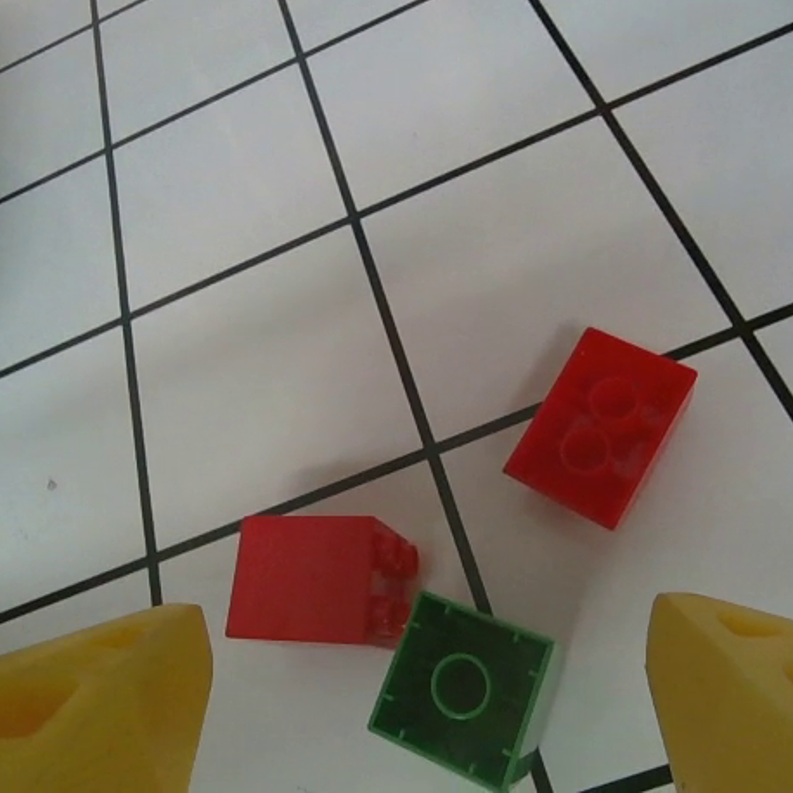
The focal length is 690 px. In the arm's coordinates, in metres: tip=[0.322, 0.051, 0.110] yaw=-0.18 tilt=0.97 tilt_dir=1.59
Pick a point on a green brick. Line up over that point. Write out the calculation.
Green brick: pixel (466, 696)
Where the gripper would land: (503, 672)
Offset right in the picture: about -0.008 m
Offset up in the picture: about -0.005 m
Picture right, in the arm's axes = (cos(yaw), sin(yaw)) = (cos(-0.18), sin(-0.18)) = (0.984, -0.179)
Picture up, in the arm's axes = (-sin(yaw), cos(yaw)) = (0.179, 0.984)
Move = offset right * picture right + offset up * picture up = -0.008 * (0.984, -0.179) + (-0.005) * (0.179, 0.984) = (-0.009, -0.003) m
Goal = tip + move = (0.322, 0.051) + (-0.009, -0.003) = (0.313, 0.048) m
Distance to move = sqrt((-0.009)^2 + (-0.003)^2) = 0.009 m
Lined up already (within 0.02 m)? 0.009 < 0.02, so yes
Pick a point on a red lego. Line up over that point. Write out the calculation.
Red lego: pixel (315, 577)
Where the gripper would land: (503, 672)
Offset right in the picture: about -0.048 m
Offset up in the picture: about 0.025 m
Picture right, in the arm's axes = (cos(yaw), sin(yaw)) = (cos(-0.18), sin(-0.18)) = (0.984, -0.179)
Picture up, in the arm's axes = (-sin(yaw), cos(yaw)) = (0.179, 0.984)
Move = offset right * picture right + offset up * picture up = -0.048 * (0.984, -0.179) + 0.025 * (0.179, 0.984) = (-0.043, 0.033) m
Goal = tip + move = (0.322, 0.051) + (-0.043, 0.033) = (0.279, 0.084) m
Distance to move = sqrt((-0.043)^2 + 0.033^2) = 0.054 m
Lined up already (within 0.02 m)? 0.054 >= 0.02, so no
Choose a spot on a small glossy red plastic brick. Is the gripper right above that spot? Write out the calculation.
Small glossy red plastic brick: pixel (589, 447)
Where the gripper would land: (503, 672)
Offset right in the picture: about 0.024 m
Offset up in the picture: about 0.055 m
Picture right, in the arm's axes = (cos(yaw), sin(yaw)) = (cos(-0.18), sin(-0.18)) = (0.984, -0.179)
Picture up, in the arm's axes = (-sin(yaw), cos(yaw)) = (0.179, 0.984)
Move = offset right * picture right + offset up * picture up = 0.024 * (0.984, -0.179) + 0.055 * (0.179, 0.984) = (0.033, 0.050) m
Goal = tip + move = (0.322, 0.051) + (0.033, 0.050) = (0.355, 0.101) m
Distance to move = sqrt(0.033^2 + 0.050^2) = 0.060 m
Lined up (within 0.02 m)? 0.060 >= 0.02, so no
